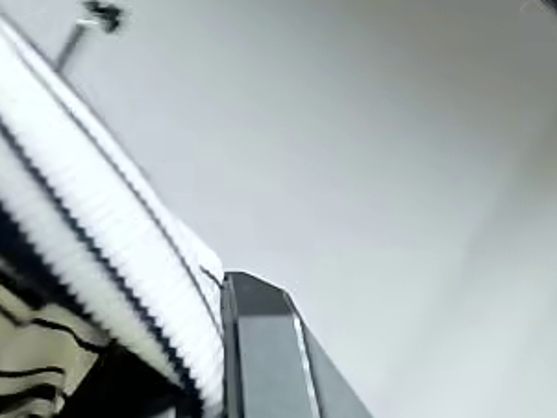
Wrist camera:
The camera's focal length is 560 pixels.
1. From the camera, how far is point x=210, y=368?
approximately 6.4 cm
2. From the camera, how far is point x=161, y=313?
approximately 6.4 cm
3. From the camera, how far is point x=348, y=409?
approximately 6.1 cm
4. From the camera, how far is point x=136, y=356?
approximately 6.5 cm
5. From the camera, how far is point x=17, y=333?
approximately 8.2 cm
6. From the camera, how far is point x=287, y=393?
approximately 6.1 cm
